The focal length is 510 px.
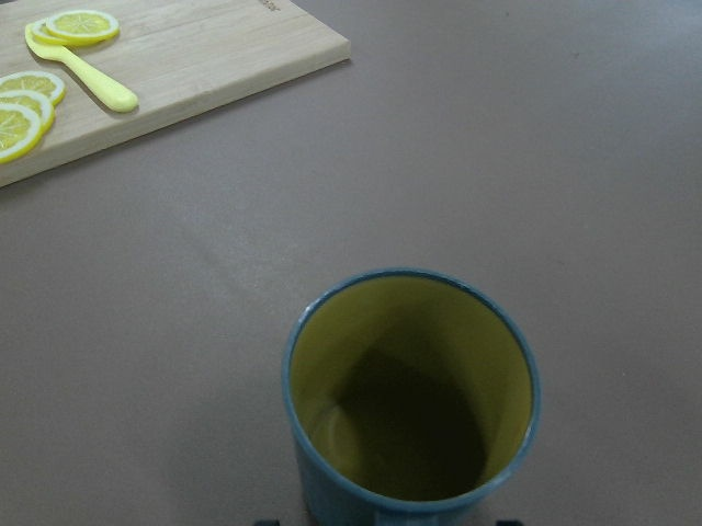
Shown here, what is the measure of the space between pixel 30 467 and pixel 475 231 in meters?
0.277

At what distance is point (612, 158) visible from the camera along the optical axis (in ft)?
1.294

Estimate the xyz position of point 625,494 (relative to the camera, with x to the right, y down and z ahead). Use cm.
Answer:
(12.7, 10.6, 23.5)

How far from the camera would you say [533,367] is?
170mm

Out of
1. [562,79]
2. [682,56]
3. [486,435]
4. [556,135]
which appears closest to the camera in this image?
[486,435]

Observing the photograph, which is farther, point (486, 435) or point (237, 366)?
point (237, 366)

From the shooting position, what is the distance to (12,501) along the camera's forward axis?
0.221 metres

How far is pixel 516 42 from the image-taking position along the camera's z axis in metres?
0.507

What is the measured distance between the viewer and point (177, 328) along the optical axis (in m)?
0.280

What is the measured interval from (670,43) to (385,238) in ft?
1.372

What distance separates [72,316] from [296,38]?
1.020 feet

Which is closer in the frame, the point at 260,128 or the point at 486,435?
the point at 486,435

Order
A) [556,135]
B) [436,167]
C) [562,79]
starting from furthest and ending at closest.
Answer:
[562,79], [556,135], [436,167]

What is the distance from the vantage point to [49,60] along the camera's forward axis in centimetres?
41.5

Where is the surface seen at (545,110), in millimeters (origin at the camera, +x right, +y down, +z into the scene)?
(165, -133, 433)

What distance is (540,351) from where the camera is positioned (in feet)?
0.924

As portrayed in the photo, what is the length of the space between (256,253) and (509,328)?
0.595 feet

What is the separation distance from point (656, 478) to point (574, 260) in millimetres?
135

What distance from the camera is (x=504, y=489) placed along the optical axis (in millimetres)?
234

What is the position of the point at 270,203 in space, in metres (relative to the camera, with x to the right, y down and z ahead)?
(-0.055, -0.043, 0.346)

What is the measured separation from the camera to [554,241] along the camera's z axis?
1.100 ft

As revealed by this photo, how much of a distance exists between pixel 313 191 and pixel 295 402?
197 millimetres

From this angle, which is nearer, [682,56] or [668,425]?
[668,425]
